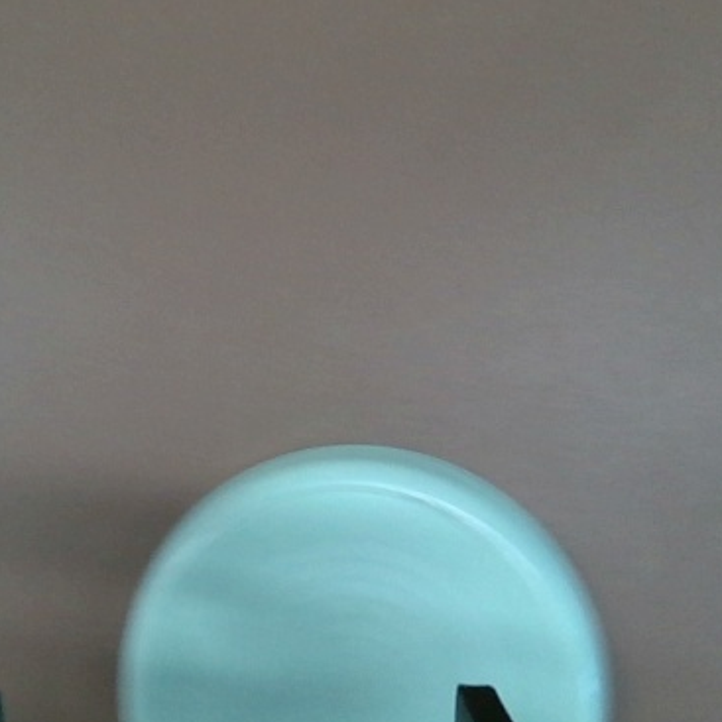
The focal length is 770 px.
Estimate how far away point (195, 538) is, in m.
0.29
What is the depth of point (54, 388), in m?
0.32
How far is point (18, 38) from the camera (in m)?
0.33
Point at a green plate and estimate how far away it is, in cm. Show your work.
Pixel: (364, 654)
Edge pixels: (120, 661), (606, 661)
Apparent size = 606 - 120 = 486 px
Physical size ≈ 18.0 cm
Depth = focal length · physical size / apparent size = 770 · 18.0 / 486 = 28.5 cm
